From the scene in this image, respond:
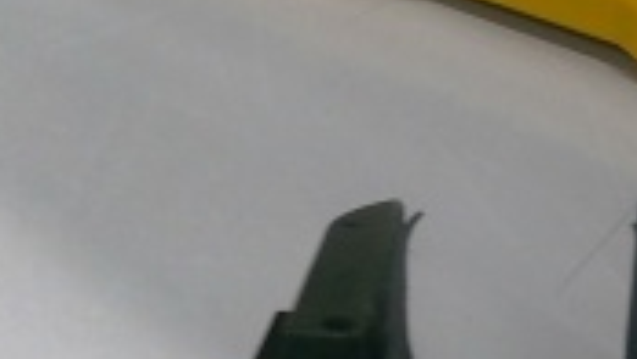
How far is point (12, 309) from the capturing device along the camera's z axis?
0.183 metres

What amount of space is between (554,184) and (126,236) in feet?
0.342

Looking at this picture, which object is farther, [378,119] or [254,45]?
[254,45]

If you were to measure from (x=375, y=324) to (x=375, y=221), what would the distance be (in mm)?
25

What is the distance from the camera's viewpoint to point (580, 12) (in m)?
0.227

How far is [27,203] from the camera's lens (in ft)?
0.698

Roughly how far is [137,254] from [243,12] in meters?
0.117

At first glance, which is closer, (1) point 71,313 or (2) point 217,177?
(1) point 71,313

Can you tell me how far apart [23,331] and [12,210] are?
4.3 cm

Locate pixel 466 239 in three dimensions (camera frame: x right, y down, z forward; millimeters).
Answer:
(35, 14, 183)

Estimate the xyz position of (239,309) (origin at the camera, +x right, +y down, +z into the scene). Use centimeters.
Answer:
(-1.6, 2.8, 17.5)

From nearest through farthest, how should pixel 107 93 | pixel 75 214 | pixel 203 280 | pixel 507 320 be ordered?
pixel 507 320 < pixel 203 280 < pixel 75 214 < pixel 107 93

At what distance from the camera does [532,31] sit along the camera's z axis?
0.829 ft

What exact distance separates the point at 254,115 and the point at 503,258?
0.089 m

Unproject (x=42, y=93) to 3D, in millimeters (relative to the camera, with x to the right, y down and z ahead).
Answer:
(-79, -24, 253)

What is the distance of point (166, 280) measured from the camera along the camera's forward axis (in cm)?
18.5

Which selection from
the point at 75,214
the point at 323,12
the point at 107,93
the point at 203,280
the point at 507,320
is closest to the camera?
the point at 507,320

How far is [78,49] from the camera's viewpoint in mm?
272

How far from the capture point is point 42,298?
0.605ft

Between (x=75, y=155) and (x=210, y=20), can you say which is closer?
(x=75, y=155)

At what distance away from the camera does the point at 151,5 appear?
0.293 m

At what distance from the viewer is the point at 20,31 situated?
11.27 inches

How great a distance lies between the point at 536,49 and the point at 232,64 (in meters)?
0.094
